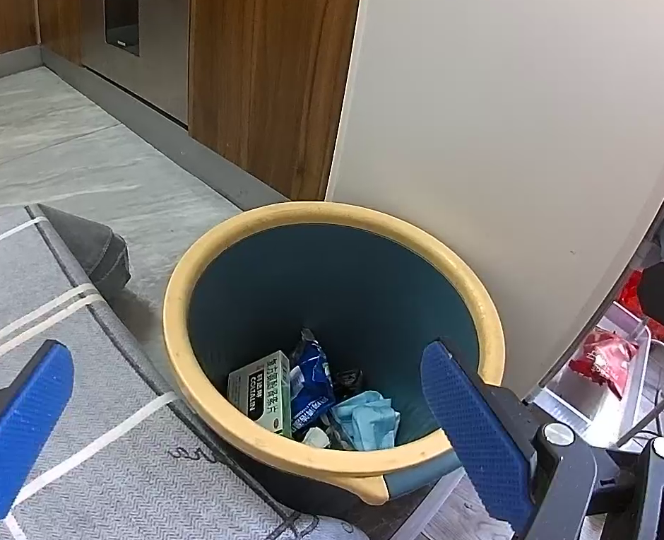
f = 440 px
(1) Verify: the spot at pixel 145,53 has smaller depth from the camera than the spot at pixel 145,137. Reply YES or NO.
Solution: YES
(2) Which object, the spot at pixel 175,442 or the spot at pixel 188,26, has more distance to the camera?
Solution: spot at pixel 188,26
(3) which one closer to camera, the spot at pixel 151,108 or the spot at pixel 150,388?
Solution: spot at pixel 150,388
